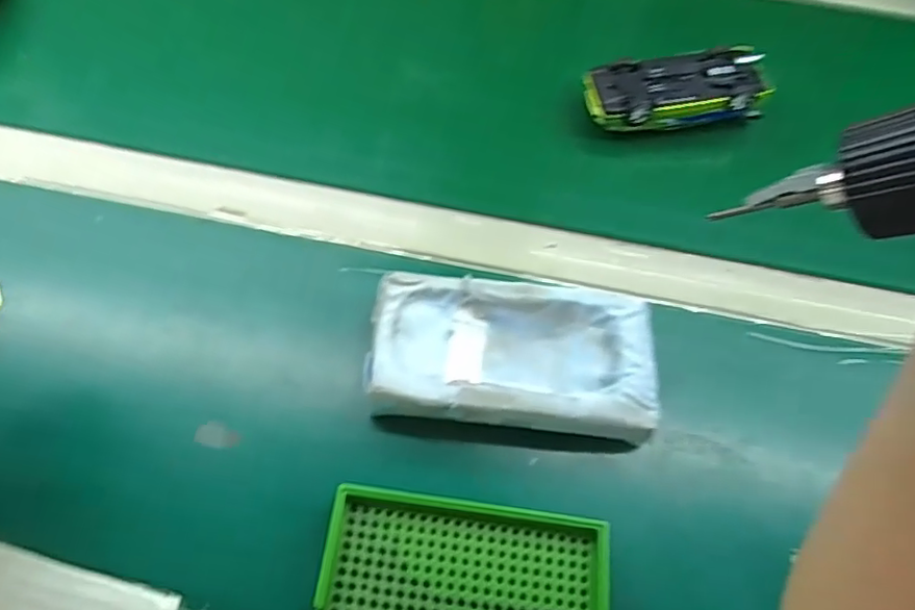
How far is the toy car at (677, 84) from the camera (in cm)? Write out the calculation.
Edges: (584, 106), (768, 82)
Real size ~ 13.7 cm
Size in pixels = sqrt((768 - 584)**2 + (106 - 82)**2) = 186 px
Focal length ~ 630 px
Depth = focal length * real size / size in pixels = 630 * 13.7 / 186 = 46.4 cm
